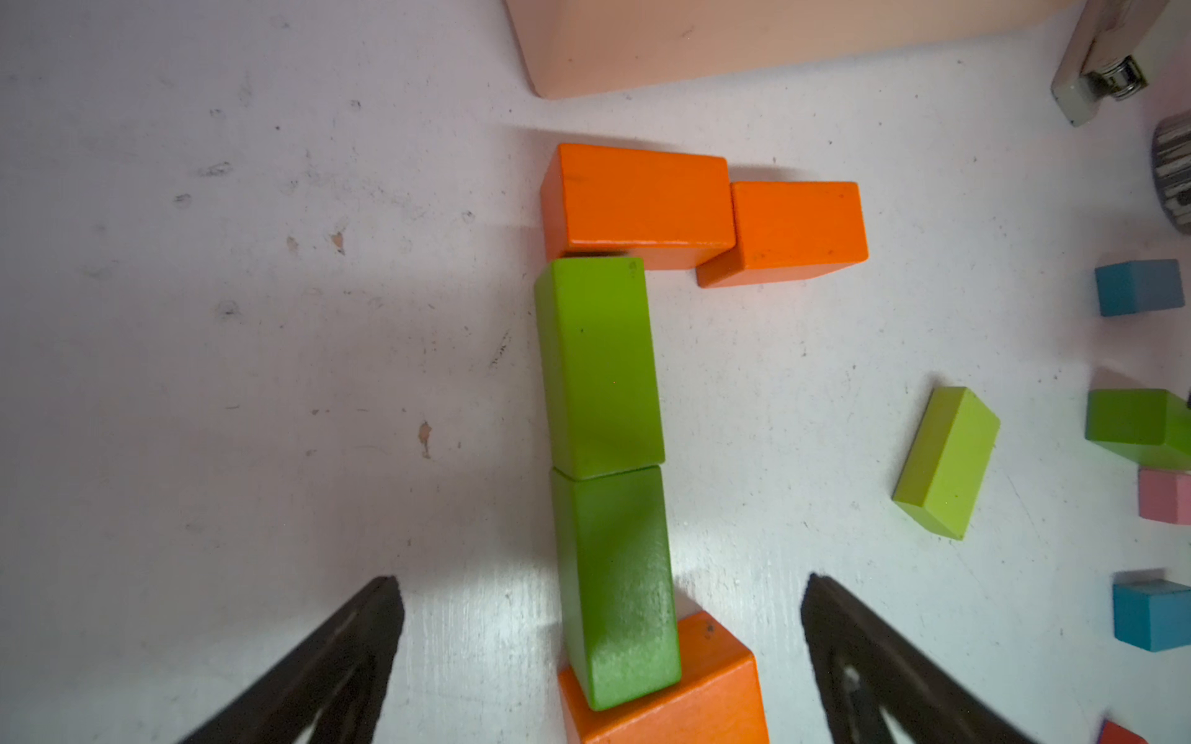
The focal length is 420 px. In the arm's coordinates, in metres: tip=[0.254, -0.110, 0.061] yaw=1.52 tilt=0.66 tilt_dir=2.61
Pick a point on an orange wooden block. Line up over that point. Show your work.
Orange wooden block: pixel (800, 223)
Where the gripper would land: (568, 565)
Offset right in the picture ~ 0.081 m
Offset up in the picture ~ 0.102 m
Picture right, in the arm's axes = (cos(yaw), sin(yaw)) = (cos(1.52), sin(1.52)) = (0.051, 0.999)
Picture up, in the arm's axes = (-sin(yaw), cos(yaw)) = (-0.999, 0.051)
Move = offset right * picture right + offset up * picture up = 0.081 * (0.051, 0.999) + 0.102 * (-0.999, 0.051) = (-0.098, 0.086) m
Target = tip + move = (0.254, -0.110) + (-0.098, 0.086) = (0.156, -0.024) m
Distance to move = sqrt((-0.098)**2 + 0.086**2) = 0.130 m
Lined up to begin with (within 0.02 m)? 0.130 >= 0.02, so no
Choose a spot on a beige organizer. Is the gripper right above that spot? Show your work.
Beige organizer: pixel (593, 44)
Where the gripper would land: (568, 565)
Offset right in the picture ~ 0.004 m
Offset up in the picture ~ 0.143 m
Picture right, in the arm's axes = (cos(yaw), sin(yaw)) = (cos(1.52), sin(1.52)) = (0.051, 0.999)
Picture up, in the arm's axes = (-sin(yaw), cos(yaw)) = (-0.999, 0.051)
Move = offset right * picture right + offset up * picture up = 0.004 * (0.051, 0.999) + 0.143 * (-0.999, 0.051) = (-0.143, 0.011) m
Target = tip + move = (0.254, -0.110) + (-0.143, 0.011) = (0.111, -0.099) m
Distance to move = sqrt((-0.143)**2 + 0.011**2) = 0.143 m
Lined up (within 0.02 m)? 0.143 >= 0.02, so no
